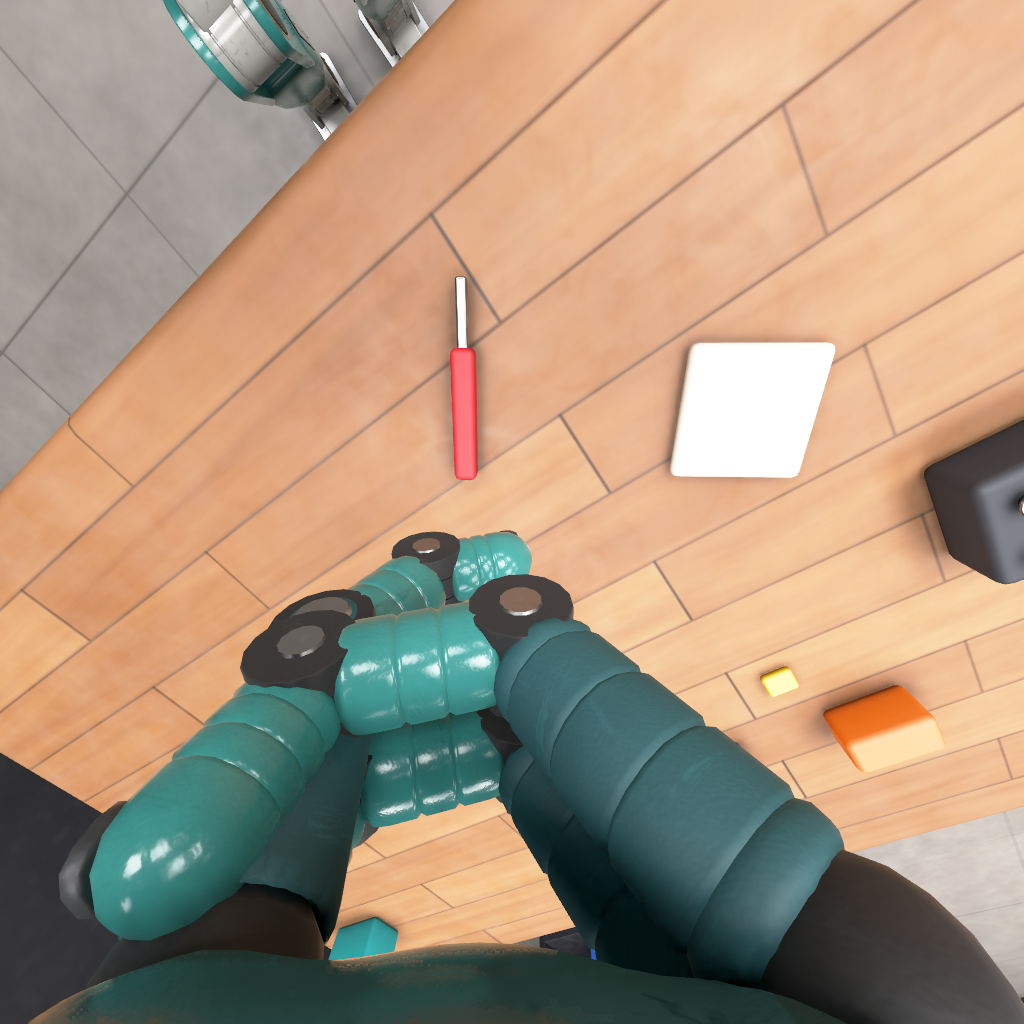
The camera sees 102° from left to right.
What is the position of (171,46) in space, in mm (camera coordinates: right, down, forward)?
(-699, -956, 840)

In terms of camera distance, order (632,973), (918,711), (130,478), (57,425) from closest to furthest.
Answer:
(632,973) < (130,478) < (918,711) < (57,425)

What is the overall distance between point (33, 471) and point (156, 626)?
0.585 ft

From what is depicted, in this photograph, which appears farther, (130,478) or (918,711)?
(918,711)

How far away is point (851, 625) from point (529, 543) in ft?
1.05

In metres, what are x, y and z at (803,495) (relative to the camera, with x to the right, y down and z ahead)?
(0.242, -0.014, 0.340)

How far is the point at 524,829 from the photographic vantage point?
64 mm

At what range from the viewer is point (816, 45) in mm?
230

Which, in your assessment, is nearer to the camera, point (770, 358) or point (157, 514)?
point (770, 358)

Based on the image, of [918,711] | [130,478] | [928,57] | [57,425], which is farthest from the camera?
[57,425]

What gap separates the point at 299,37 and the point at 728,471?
864 millimetres

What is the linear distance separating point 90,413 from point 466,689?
455 mm

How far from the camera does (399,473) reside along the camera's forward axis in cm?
34.8

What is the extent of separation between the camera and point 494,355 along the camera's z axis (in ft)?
1.00

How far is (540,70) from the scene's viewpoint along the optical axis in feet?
0.79

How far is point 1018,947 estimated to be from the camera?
212.9 centimetres

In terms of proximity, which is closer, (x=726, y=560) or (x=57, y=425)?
(x=726, y=560)

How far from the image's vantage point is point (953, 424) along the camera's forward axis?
311 millimetres

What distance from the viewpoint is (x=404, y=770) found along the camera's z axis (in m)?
0.07

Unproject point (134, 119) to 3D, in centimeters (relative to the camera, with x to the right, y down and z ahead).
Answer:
(-82.3, -85.5, 89.2)

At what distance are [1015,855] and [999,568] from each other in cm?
281.6

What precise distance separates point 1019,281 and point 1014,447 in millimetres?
110

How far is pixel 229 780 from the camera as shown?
0.145 ft
